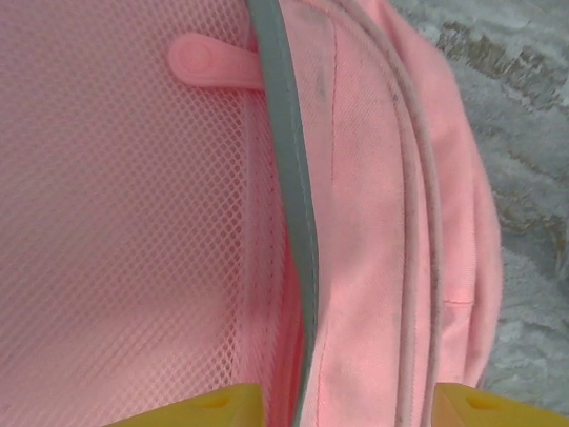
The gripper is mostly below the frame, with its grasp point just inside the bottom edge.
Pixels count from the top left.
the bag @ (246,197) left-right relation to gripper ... left
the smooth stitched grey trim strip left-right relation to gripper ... left
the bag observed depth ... 0.120 m
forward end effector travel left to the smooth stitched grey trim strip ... 0.057 m
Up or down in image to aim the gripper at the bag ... up
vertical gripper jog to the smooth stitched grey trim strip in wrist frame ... up: 0.073 m
